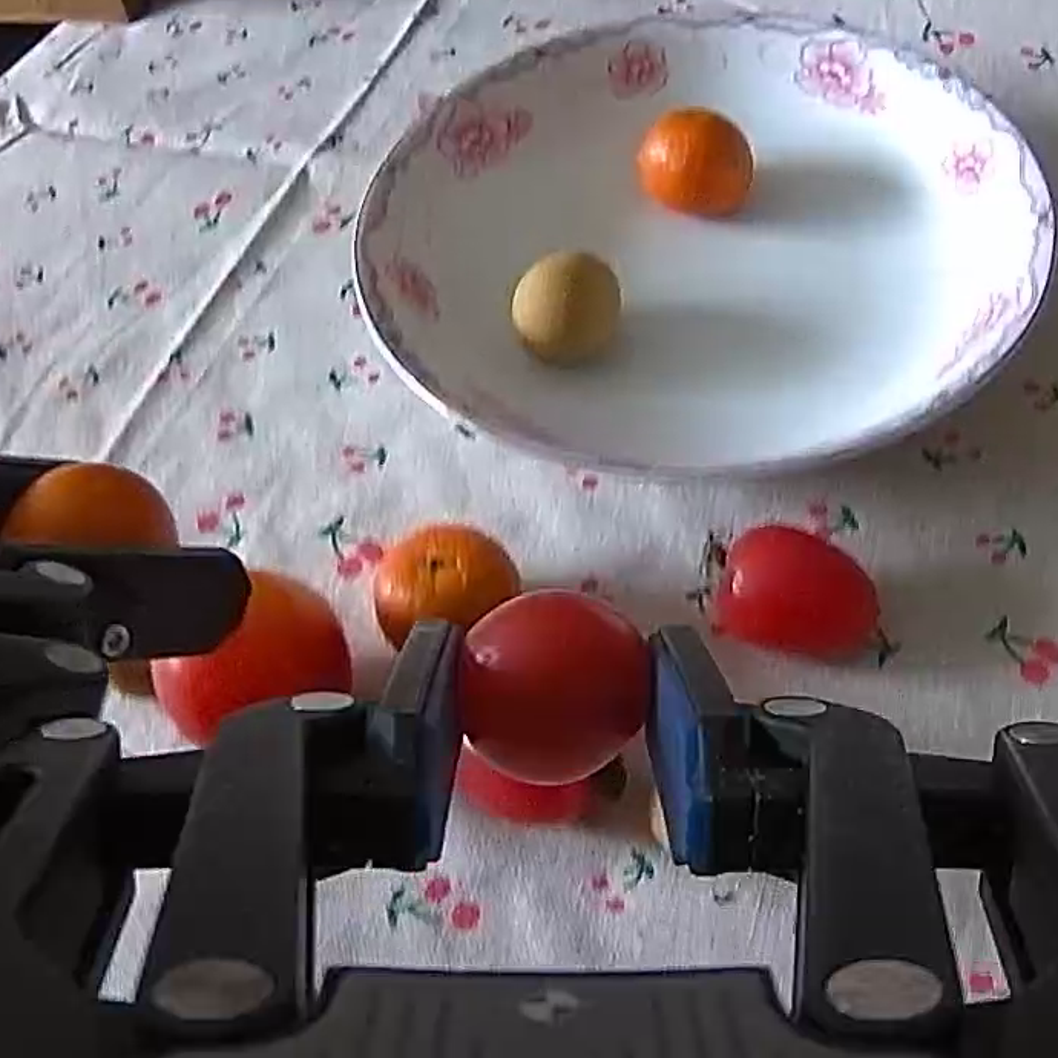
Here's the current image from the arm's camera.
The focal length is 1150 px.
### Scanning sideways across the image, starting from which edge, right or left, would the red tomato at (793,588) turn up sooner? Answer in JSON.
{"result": "right"}

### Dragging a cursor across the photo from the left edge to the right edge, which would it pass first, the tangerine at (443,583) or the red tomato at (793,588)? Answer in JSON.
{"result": "the tangerine"}

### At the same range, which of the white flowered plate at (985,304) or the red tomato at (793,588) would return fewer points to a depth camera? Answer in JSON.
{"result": "the red tomato"}

